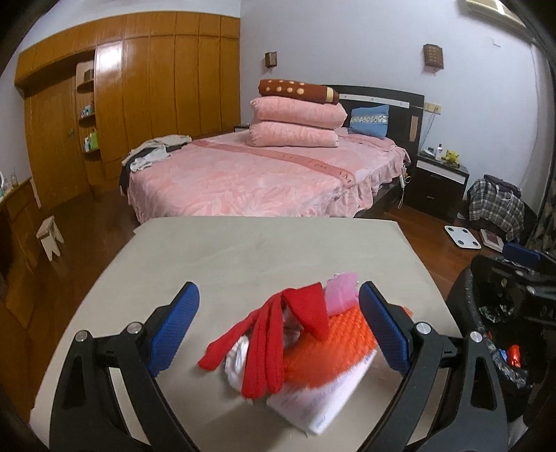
Point to a red cloth strip, then give the depth in inches.
Answer: x=267, y=344, 6.0 inches
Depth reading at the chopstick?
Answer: not in frame
